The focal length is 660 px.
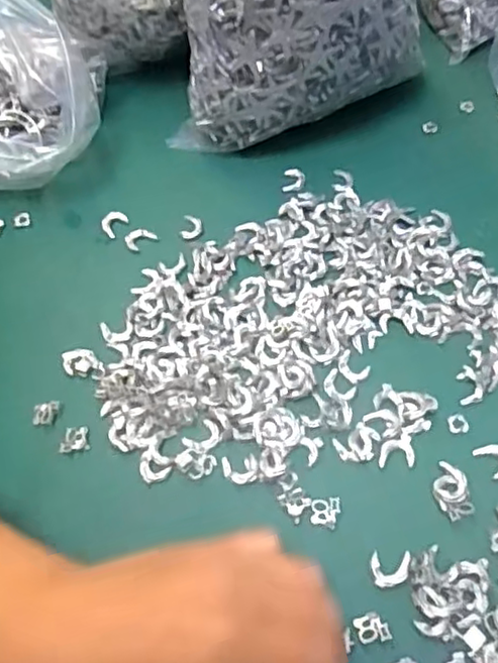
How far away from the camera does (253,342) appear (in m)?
0.375

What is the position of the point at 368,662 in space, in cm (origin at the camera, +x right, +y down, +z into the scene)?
(5.0, 13.6, 29.8)

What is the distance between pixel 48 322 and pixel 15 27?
0.204 metres

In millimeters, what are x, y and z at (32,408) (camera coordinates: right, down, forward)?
(-114, 39, 363)

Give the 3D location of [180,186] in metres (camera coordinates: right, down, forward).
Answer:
(-0.046, -0.100, 0.440)

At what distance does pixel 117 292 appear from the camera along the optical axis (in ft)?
1.307

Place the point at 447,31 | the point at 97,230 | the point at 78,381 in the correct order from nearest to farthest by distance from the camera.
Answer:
the point at 78,381, the point at 97,230, the point at 447,31

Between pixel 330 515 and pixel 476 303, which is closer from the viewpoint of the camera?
pixel 330 515

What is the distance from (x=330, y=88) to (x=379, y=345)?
167 millimetres

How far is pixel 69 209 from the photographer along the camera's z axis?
0.437 m

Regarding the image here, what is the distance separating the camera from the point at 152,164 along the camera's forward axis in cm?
45.5

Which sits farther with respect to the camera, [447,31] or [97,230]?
[447,31]

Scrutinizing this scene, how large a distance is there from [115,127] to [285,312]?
206 millimetres

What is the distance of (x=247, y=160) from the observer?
45.0 cm

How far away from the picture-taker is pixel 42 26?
1.379 feet

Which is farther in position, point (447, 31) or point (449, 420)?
point (447, 31)

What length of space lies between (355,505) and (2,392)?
0.194m

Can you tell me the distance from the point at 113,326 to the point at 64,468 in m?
0.082

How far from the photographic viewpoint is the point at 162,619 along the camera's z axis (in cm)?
23.1

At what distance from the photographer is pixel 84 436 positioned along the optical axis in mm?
353

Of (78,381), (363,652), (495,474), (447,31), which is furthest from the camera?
(447,31)

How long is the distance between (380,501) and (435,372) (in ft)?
0.247

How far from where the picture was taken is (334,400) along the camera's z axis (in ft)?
1.170
